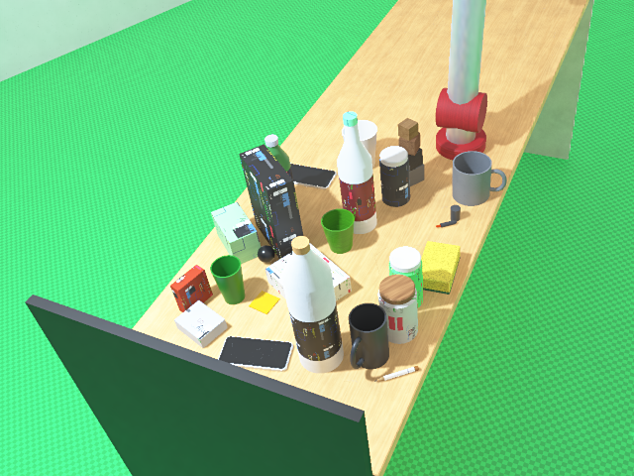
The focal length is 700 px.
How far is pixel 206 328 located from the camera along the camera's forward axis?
1.421 m

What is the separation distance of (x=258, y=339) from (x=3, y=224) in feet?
6.497

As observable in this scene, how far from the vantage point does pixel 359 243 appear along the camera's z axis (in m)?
1.589

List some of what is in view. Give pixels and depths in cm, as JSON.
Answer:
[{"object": "box", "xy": [237, 232], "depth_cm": 155.2}, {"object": "bottle", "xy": [312, 308], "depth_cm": 121.3}]

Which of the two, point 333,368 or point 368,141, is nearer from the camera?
point 333,368

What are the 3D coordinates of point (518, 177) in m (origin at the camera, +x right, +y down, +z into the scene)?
(0.806, -0.243, 2.783)

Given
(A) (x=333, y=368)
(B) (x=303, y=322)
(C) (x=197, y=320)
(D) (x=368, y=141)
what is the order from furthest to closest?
(D) (x=368, y=141) > (C) (x=197, y=320) > (A) (x=333, y=368) > (B) (x=303, y=322)

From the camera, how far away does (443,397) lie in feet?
6.886

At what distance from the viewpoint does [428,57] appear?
2143 mm

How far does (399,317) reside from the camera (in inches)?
51.57

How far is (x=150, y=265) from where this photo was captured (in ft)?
8.753

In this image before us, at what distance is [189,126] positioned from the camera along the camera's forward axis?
131.14 inches

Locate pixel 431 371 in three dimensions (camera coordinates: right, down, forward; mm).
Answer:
(357, 415, 2170)

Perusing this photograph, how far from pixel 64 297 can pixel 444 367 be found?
4.636ft

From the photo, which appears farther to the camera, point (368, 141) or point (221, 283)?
point (368, 141)

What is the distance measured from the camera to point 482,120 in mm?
1729

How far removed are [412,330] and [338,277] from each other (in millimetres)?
203

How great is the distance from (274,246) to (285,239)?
0.052 m
